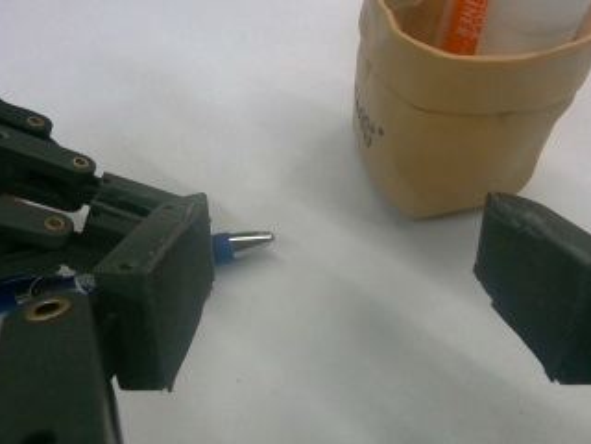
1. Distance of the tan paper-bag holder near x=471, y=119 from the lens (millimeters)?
~113 mm
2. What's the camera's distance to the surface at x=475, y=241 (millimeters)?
~154 mm
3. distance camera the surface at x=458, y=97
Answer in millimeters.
~107 mm
